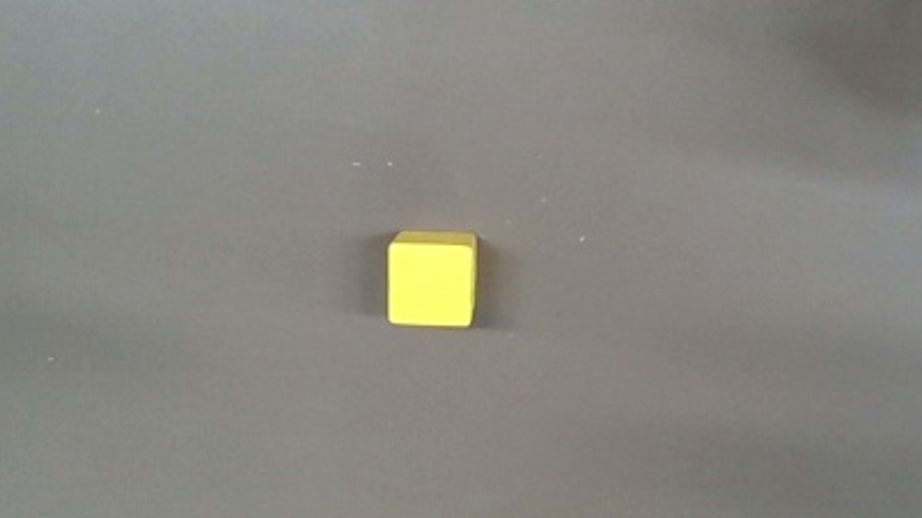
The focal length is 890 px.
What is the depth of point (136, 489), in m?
0.604
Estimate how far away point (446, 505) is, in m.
0.603
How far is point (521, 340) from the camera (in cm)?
57.9
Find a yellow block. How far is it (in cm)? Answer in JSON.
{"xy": [430, 262], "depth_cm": 52.2}
